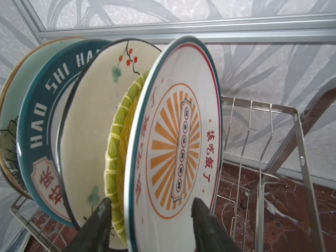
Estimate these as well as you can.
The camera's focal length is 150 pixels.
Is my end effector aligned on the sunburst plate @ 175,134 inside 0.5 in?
no
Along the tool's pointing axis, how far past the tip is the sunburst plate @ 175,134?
That'd be 0.057 m.
